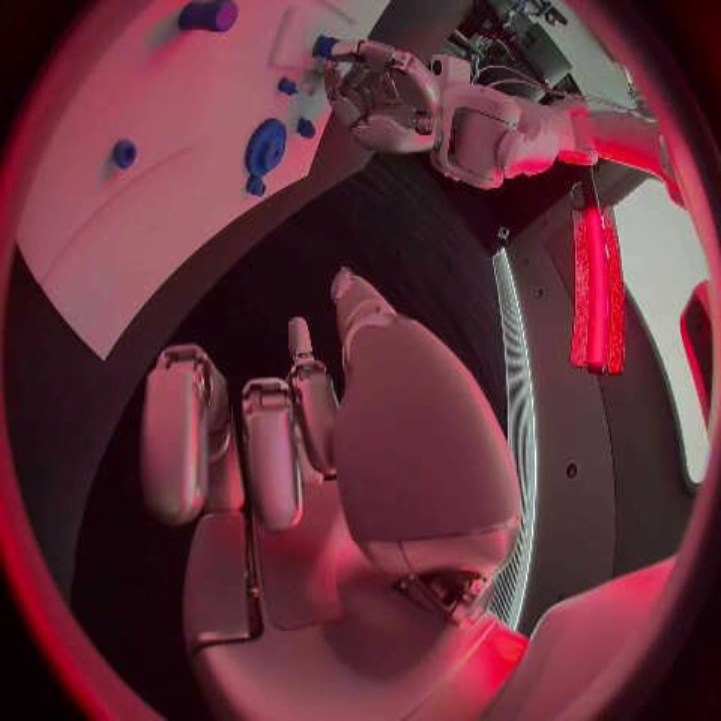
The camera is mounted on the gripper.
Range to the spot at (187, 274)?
19.2 centimetres
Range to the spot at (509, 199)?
168.5 centimetres
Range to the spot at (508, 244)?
191.3 centimetres
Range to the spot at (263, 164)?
17.6 centimetres
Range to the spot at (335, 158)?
38.0 centimetres
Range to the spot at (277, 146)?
17.2 centimetres
